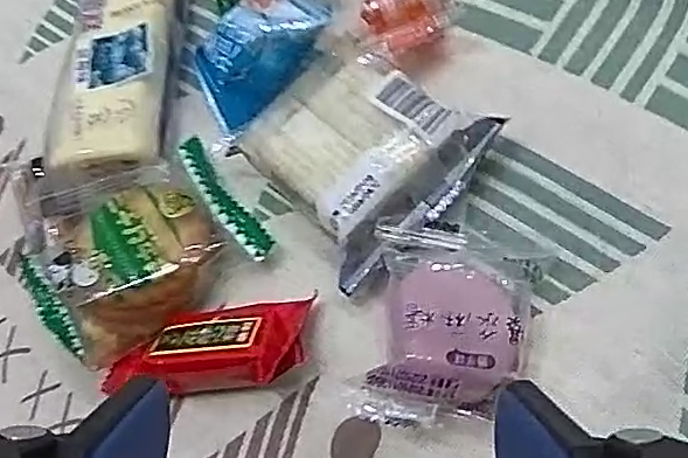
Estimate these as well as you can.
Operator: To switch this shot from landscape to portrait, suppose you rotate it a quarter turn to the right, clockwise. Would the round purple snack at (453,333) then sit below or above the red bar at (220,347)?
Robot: below
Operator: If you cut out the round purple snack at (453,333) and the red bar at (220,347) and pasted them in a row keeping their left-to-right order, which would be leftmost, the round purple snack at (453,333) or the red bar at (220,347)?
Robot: the red bar
